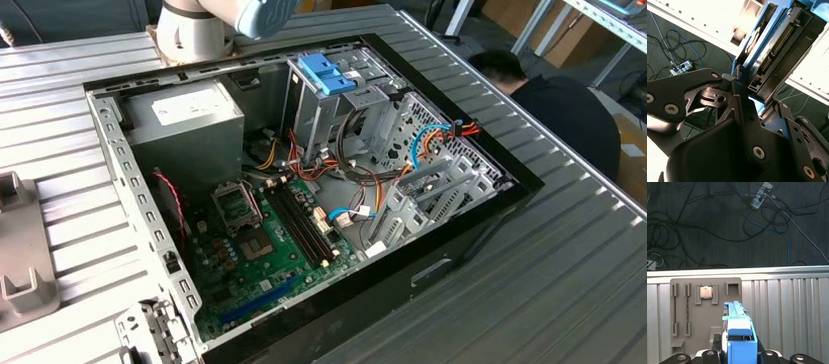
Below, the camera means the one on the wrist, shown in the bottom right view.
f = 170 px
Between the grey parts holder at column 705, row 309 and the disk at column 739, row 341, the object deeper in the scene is the grey parts holder.
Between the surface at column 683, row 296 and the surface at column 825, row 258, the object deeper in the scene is the surface at column 825, row 258.
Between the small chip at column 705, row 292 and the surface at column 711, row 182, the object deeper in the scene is the surface at column 711, row 182.
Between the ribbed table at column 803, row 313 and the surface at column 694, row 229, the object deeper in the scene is the surface at column 694, row 229.
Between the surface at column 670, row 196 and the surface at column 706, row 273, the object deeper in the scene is the surface at column 670, row 196.
